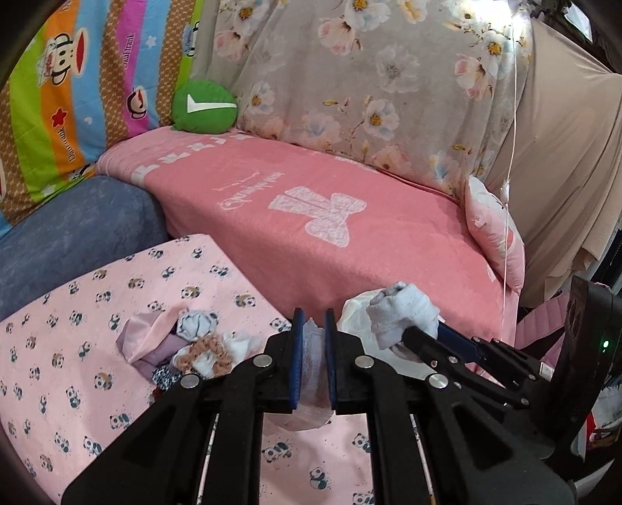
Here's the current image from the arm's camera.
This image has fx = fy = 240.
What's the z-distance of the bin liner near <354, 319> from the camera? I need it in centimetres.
42.7
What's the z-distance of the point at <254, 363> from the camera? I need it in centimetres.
7.8
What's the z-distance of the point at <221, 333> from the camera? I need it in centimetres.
33.7
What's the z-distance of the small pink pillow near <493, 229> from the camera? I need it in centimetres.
60.8
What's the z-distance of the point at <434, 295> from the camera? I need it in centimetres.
47.2
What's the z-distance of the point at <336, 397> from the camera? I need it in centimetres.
6.8
